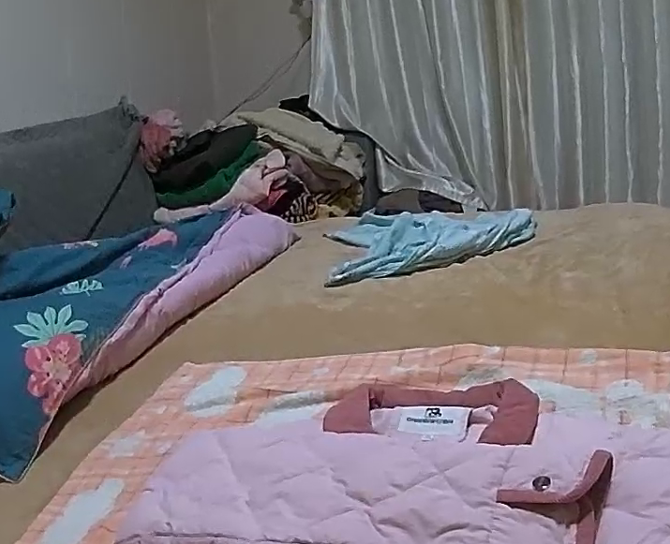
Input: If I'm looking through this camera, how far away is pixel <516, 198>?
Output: 280.2 cm
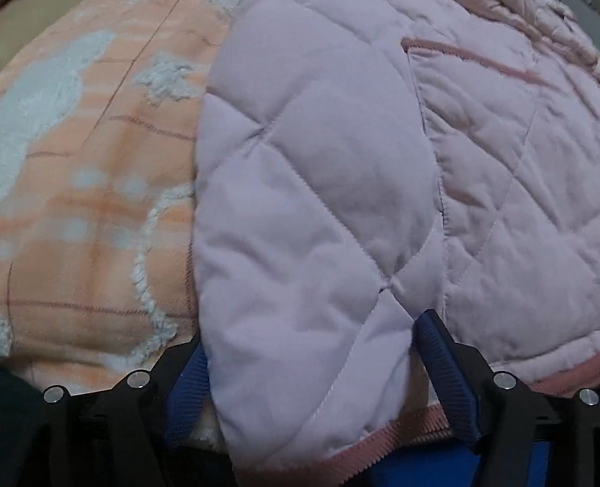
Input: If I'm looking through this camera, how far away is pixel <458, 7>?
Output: 20.9 cm
